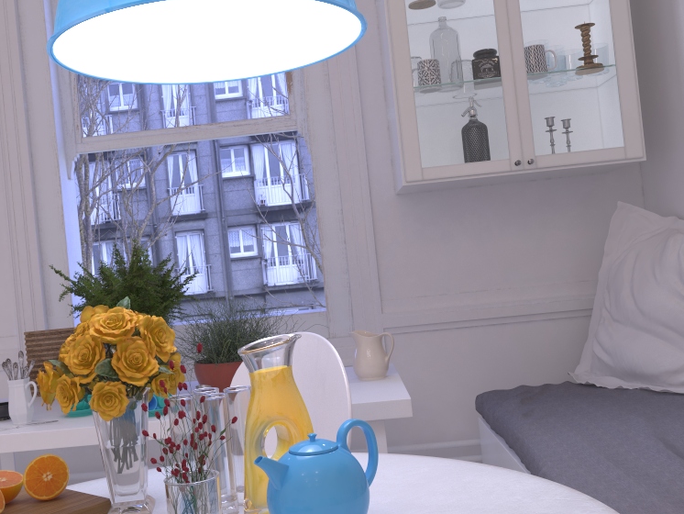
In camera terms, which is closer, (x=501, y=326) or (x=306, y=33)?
(x=306, y=33)

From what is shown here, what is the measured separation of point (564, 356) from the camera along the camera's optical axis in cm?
320

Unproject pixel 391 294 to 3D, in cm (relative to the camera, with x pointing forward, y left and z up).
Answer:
(320, -19, -15)

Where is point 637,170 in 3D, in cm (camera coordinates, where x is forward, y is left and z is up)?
(320, -114, 33)

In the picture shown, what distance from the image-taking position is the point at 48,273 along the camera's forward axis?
10.6ft

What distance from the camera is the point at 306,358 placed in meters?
1.92

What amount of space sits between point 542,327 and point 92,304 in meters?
1.70

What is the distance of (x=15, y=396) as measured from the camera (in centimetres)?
232

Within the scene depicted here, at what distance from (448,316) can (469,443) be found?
49 centimetres

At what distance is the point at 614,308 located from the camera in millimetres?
2899

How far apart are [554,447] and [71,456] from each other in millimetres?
1977

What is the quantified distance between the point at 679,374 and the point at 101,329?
2.02m

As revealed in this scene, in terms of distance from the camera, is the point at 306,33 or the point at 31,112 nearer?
the point at 306,33

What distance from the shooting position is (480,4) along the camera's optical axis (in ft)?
9.21

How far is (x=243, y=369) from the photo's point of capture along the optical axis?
6.62ft

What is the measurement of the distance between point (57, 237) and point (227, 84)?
936 millimetres

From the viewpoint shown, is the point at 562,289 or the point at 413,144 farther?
the point at 562,289

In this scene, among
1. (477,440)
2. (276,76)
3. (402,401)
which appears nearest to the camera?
(402,401)

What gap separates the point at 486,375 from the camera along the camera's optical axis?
3.20 m

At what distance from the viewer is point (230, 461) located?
4.12 ft

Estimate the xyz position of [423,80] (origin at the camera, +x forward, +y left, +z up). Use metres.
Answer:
(2.81, -0.28, 0.61)

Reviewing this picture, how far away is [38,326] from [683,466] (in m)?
2.41

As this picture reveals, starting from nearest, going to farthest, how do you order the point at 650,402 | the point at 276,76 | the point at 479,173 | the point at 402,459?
the point at 402,459 < the point at 650,402 < the point at 479,173 < the point at 276,76
